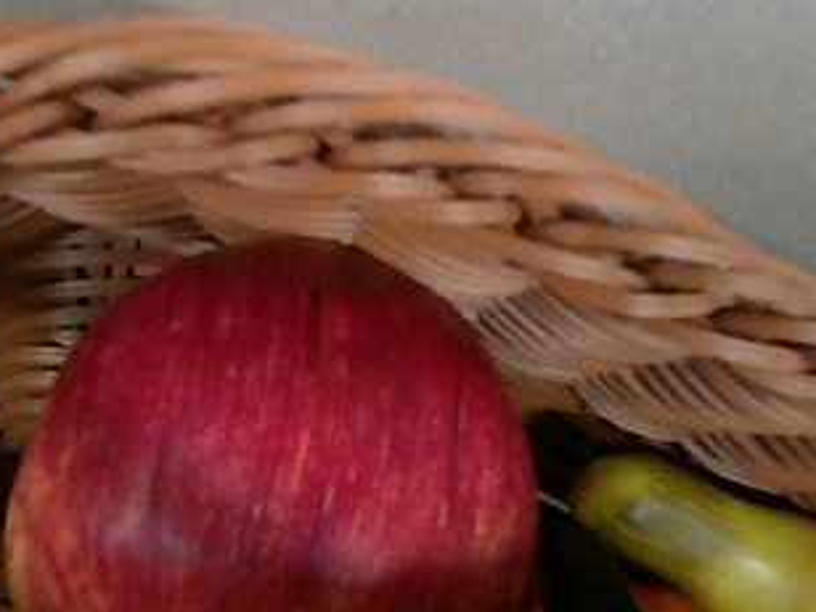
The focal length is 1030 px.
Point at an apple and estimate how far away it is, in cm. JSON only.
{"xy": [274, 520], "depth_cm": 11.4}
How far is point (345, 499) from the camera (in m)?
0.12
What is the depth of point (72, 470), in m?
0.12
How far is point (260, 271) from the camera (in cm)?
13.2
